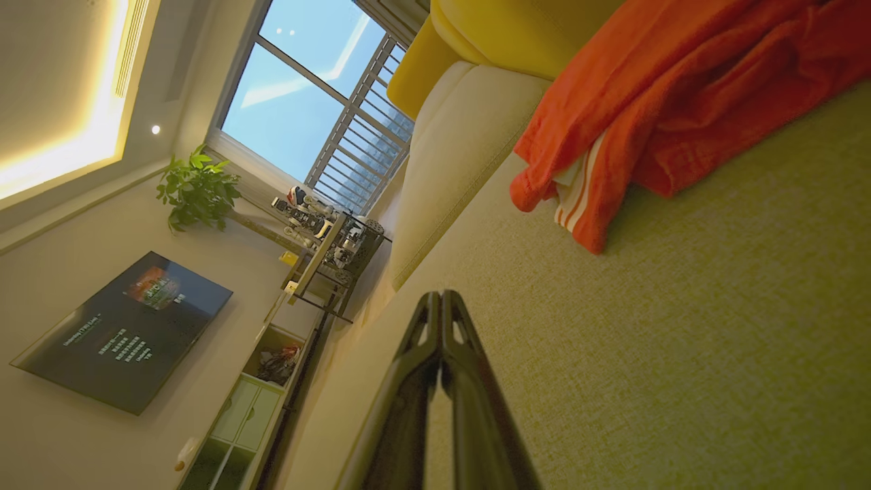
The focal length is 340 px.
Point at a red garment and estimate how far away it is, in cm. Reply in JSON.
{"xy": [697, 73], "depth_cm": 15.1}
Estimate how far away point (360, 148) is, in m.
4.022
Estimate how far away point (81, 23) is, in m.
2.102
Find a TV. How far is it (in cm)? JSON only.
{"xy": [110, 352], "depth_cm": 213.5}
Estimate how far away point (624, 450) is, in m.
0.150
